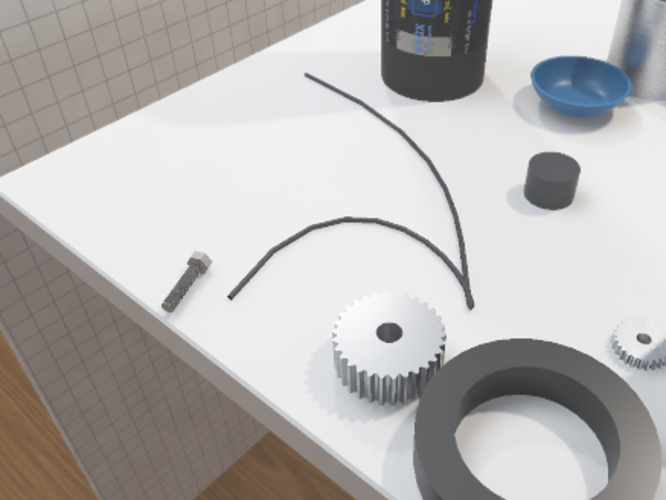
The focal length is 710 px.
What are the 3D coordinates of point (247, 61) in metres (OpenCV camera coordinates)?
(-0.073, -0.163, 0.632)

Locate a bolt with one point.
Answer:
(186, 281)

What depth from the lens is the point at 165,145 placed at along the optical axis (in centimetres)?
54.2

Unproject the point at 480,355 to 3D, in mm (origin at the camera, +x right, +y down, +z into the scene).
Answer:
(75, 54, 352)

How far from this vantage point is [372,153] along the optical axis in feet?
1.72

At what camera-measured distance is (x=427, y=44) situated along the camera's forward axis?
542 mm

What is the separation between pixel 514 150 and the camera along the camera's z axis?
522mm

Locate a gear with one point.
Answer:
(387, 362)

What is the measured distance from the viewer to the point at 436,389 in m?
0.34

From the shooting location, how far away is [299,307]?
416mm

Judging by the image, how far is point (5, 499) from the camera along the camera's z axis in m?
1.18

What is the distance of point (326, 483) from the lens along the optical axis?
45.51 inches
